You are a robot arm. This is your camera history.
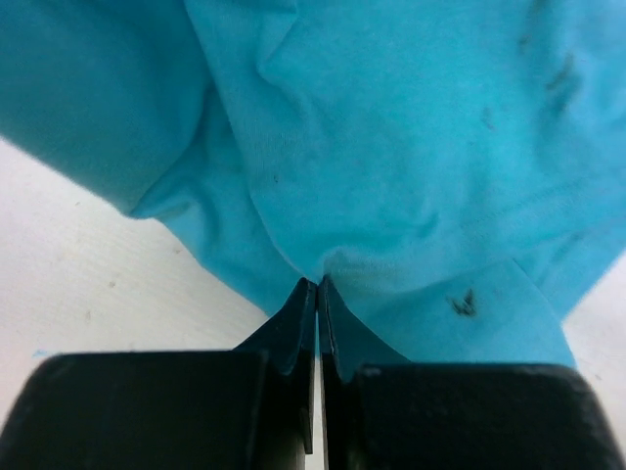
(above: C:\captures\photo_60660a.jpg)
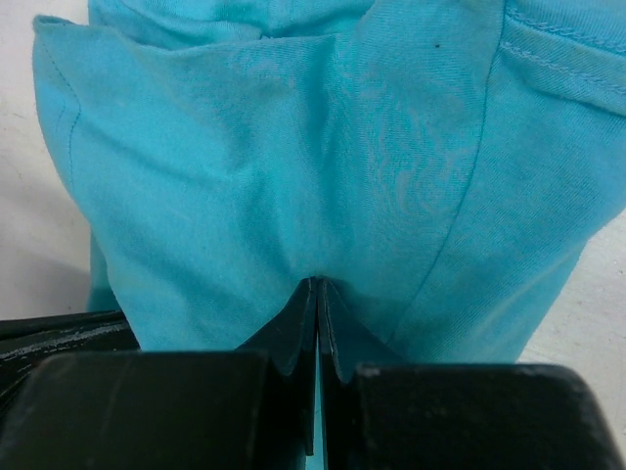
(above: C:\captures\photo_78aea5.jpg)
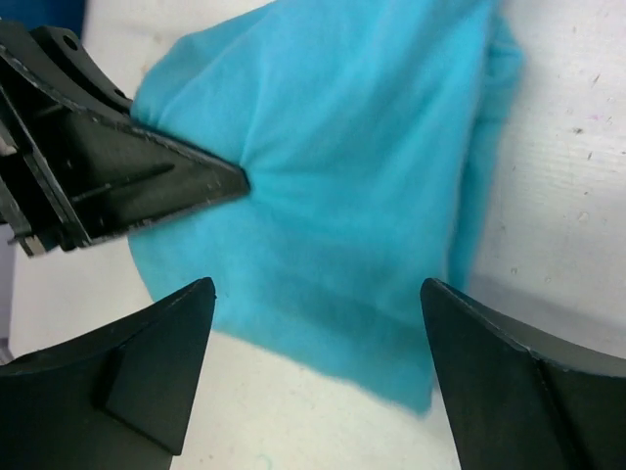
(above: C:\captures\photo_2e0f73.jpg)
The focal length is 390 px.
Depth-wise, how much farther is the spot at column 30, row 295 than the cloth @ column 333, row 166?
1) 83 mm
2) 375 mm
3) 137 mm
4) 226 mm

2

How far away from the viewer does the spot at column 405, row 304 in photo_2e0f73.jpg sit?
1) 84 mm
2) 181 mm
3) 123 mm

2

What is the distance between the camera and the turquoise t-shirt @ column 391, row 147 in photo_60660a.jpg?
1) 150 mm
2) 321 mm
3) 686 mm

1

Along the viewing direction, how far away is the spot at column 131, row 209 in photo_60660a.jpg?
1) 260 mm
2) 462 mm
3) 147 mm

3

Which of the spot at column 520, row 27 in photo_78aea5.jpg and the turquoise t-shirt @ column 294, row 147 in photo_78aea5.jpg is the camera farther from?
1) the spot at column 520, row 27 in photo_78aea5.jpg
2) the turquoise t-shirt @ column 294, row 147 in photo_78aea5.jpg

2

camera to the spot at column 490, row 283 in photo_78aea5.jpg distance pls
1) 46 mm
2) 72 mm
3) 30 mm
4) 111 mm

4

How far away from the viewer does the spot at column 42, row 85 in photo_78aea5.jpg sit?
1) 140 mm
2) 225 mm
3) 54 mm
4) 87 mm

1

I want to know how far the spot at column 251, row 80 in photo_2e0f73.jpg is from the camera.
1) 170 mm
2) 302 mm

1

